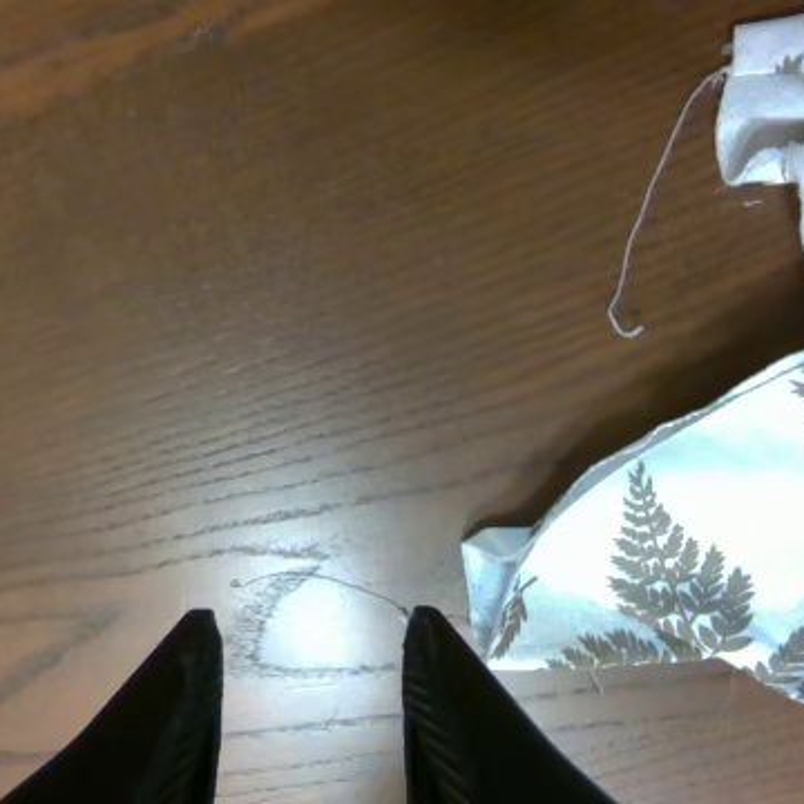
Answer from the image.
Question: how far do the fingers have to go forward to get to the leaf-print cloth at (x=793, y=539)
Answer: 11.3 cm from the fingertips.

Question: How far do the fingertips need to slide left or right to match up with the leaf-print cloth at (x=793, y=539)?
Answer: Roughly 14.8 cm to the right for the leaf-print cloth at (x=793, y=539).

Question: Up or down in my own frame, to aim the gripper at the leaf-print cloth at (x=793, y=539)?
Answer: For pointing at the leaf-print cloth at (x=793, y=539), the required vertical shift in the gripper's own frame is down.

